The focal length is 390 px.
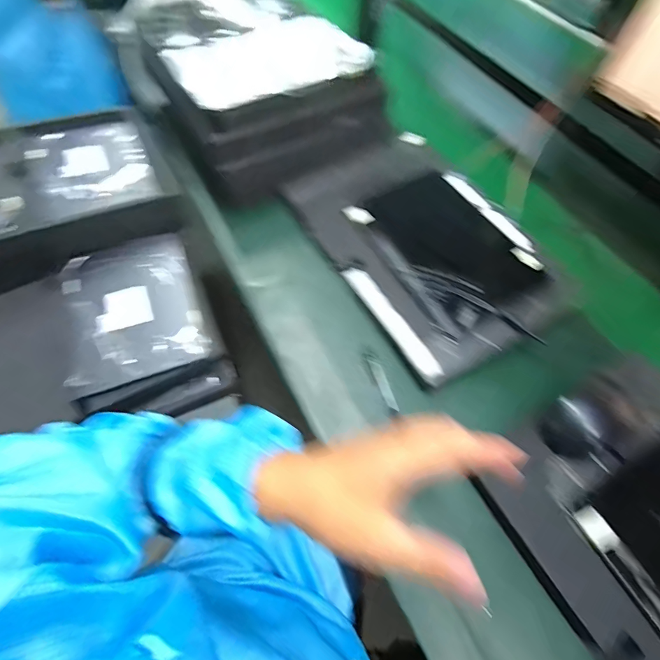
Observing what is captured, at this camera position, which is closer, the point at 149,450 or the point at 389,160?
the point at 149,450

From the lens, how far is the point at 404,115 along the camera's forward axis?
726 mm

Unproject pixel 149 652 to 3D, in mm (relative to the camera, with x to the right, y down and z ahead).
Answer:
(-105, 187, 226)

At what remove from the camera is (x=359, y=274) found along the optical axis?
1.718 feet

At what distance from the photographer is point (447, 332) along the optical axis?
47.5 centimetres

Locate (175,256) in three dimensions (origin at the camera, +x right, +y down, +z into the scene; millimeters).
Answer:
(-254, -121, 640)

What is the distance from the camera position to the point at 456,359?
0.453m

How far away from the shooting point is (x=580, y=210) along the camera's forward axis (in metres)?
0.679

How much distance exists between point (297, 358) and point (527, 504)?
1.017 ft

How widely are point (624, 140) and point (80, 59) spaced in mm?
1247

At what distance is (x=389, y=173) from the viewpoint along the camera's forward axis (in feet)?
1.984

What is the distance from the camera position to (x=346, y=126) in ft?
1.915

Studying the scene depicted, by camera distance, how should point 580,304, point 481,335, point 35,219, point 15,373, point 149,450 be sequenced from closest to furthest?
point 149,450
point 481,335
point 15,373
point 35,219
point 580,304

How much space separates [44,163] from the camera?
2.187 feet

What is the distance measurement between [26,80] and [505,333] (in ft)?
4.340

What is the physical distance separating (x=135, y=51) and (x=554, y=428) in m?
0.939

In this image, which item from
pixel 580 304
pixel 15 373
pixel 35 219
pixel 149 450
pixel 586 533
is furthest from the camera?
pixel 580 304

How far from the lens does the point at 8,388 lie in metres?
0.516

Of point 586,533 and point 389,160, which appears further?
point 389,160

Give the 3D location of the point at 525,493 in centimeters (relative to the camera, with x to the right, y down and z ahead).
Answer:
(21.7, 18.2, 43.2)

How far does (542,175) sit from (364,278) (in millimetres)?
447

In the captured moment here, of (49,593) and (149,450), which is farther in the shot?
(149,450)

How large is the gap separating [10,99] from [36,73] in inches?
4.29
